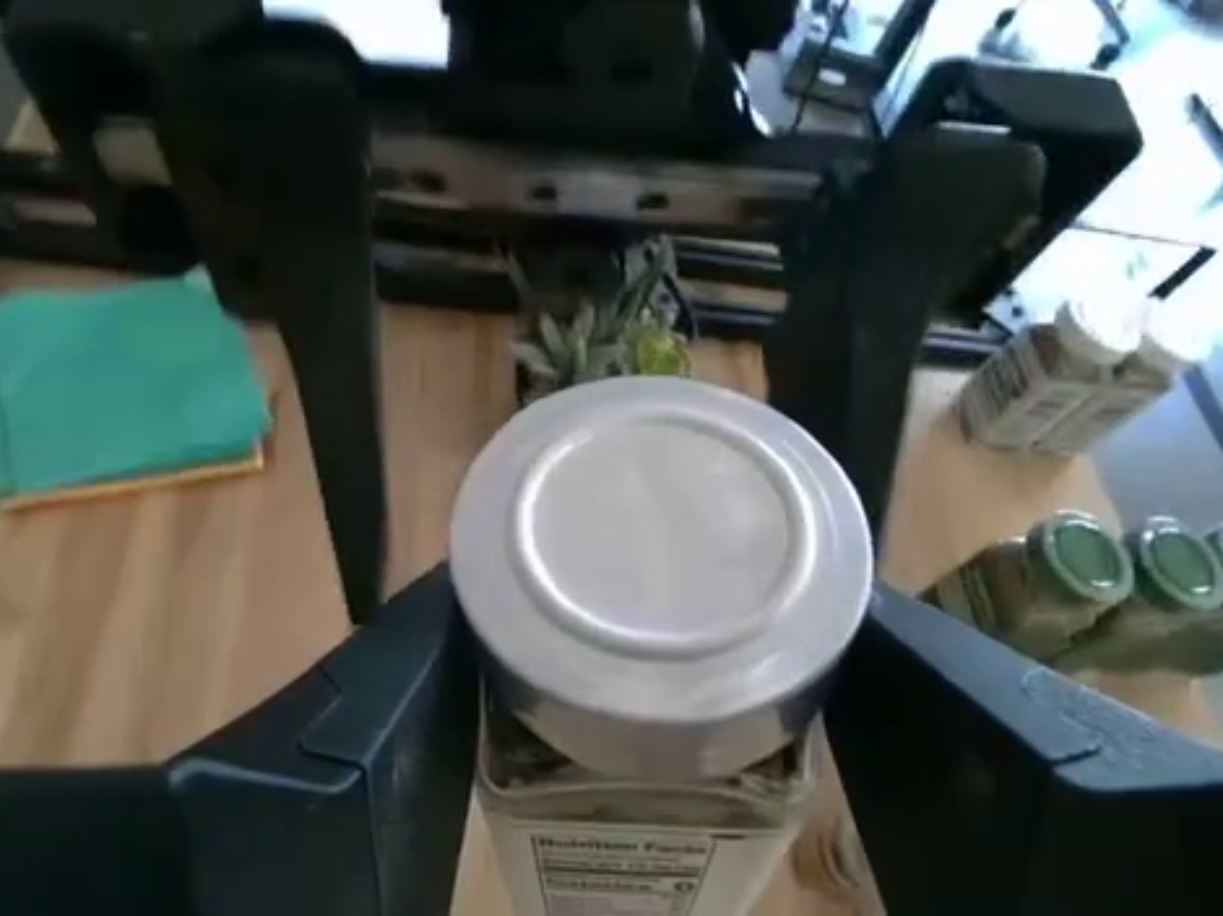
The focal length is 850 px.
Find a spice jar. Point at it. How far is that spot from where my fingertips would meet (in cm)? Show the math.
Where the fingertips would meet: pixel (650, 593), depth: about 10.9 cm
Spice jar: pixel (1031, 592), depth: about 36.8 cm
Ahead = object depth - fingertip depth = 36.8 - 10.9 = 25.9 cm
Right of the fingertips: about 19.3 cm
Down from the fingertips: about 4.4 cm
Straight-line distance = sqrt(ahead^2 + right^2 + down^2) = sqrt(25.9^2 + 19.3^2 + 4.4^2) = 32.6 cm
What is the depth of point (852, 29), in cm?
239.1
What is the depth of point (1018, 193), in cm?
13.3
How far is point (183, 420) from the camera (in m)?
0.44
